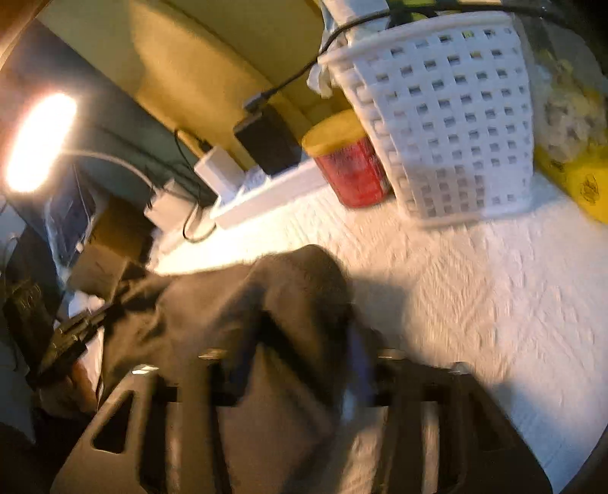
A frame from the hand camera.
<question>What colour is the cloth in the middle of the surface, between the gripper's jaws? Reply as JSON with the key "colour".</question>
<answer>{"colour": "dark grey"}</answer>
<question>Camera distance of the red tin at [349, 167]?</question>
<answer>about 14.8 cm</answer>
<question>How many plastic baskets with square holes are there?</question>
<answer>Just one</answer>
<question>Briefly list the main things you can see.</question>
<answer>Basket, lidded tub, power strip with plugs, dark cloth, bright lamp, yellow bag, textured white covering</answer>
